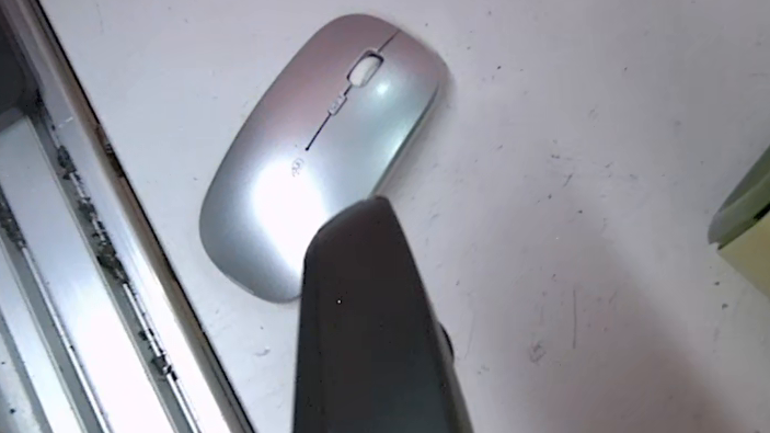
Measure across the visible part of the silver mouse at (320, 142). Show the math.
Physical size ~ 11.0 cm
Opposite edges: (227, 278), (399, 28)
Size in the image = sqrt((399 - 227)**2 + (278 - 28)**2) = 303 px
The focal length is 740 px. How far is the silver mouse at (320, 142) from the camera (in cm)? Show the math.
Distance from the camera = focal length * physical size / size in the image = 740 * 11.0 / 303 = 26.9 cm
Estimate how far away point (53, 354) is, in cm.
28.6
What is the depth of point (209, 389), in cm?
27.7
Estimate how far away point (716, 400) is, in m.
0.259
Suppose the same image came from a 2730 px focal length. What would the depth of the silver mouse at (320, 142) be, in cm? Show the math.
Distance from the camera = focal length * physical size / size in the image = 2730 * 11.0 / 303 = 99.1 cm
